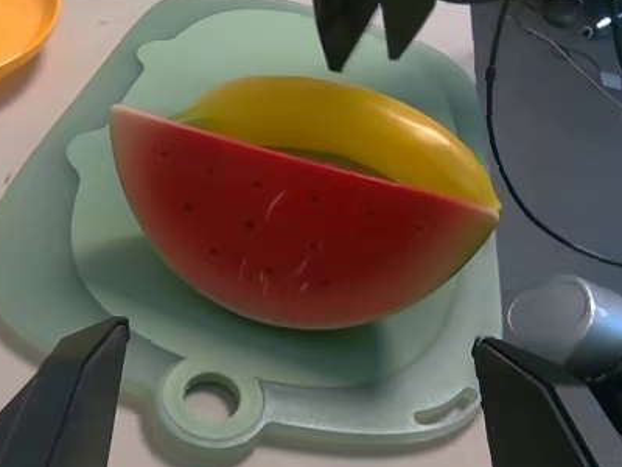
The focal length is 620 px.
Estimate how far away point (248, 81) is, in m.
0.269
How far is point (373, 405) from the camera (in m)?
0.205
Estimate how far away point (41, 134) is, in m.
0.273
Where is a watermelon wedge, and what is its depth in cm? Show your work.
Pixel: (297, 243)
Edges: (126, 195), (442, 282)
Apparent size = √((442 − 126)² + (282 − 195)²) = 328 px
True size ≈ 10.6 cm
Distance = focal length × true size ÷ apparent size = 620 × 10.6 ÷ 328 = 20.0 cm
